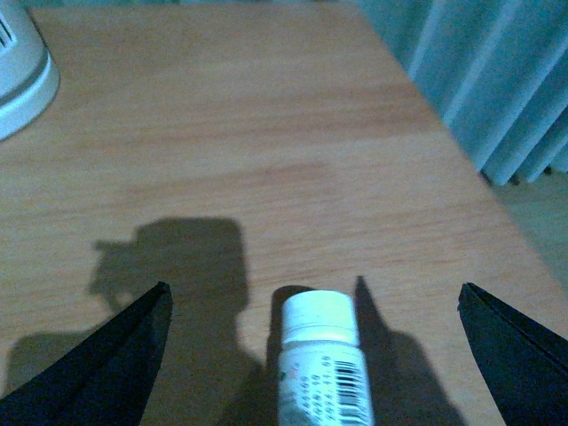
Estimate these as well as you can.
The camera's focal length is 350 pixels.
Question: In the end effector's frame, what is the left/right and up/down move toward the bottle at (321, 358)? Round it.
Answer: Right: 0 cm, down: 2 cm

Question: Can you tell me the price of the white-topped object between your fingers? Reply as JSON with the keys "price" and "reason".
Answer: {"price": null, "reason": "The photo doesn't show what it costs."}

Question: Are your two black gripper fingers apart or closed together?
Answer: Apart

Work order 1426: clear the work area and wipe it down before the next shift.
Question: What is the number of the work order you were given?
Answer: The work order number is 1426.

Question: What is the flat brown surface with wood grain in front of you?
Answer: A wooden tabletop

